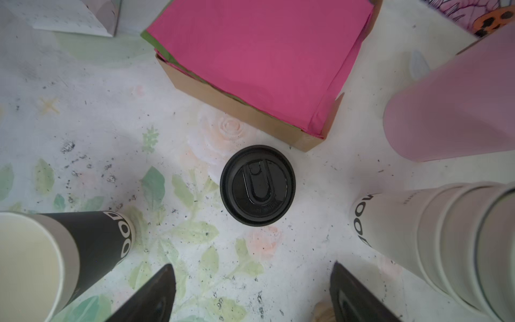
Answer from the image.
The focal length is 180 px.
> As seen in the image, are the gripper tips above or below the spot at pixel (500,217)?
below
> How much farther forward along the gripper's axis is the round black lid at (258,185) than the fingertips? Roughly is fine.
12 centimeters
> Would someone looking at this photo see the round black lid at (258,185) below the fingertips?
no
